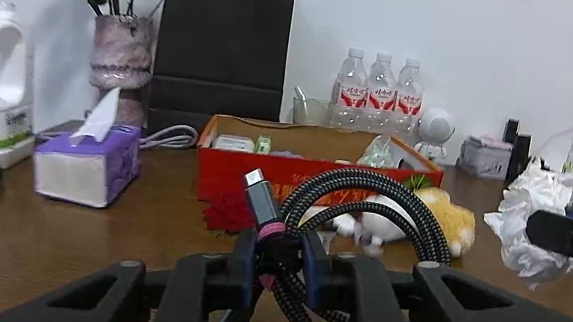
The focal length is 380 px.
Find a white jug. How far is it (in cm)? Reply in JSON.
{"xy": [3, 76], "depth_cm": 44.3}
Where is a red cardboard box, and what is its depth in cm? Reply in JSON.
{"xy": [232, 171], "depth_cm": 45.3}
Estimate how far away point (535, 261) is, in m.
0.151
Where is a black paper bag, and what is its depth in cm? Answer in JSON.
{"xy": [227, 61], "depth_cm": 67.6}
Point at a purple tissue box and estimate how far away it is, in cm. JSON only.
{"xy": [91, 161], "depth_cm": 37.7}
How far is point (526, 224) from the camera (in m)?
0.158
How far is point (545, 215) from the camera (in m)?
0.151
